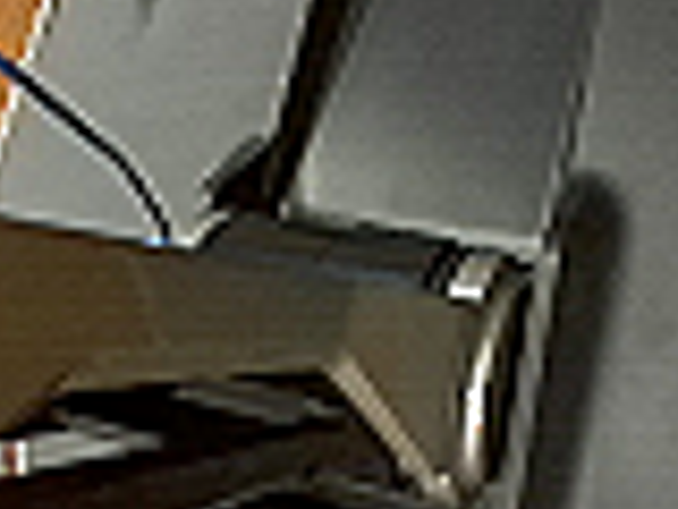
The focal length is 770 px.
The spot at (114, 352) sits 17.6 centimetres from the camera.
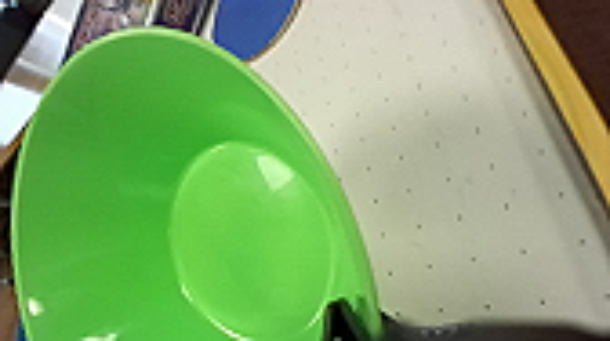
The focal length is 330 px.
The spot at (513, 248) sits 17.5 centimetres from the camera.
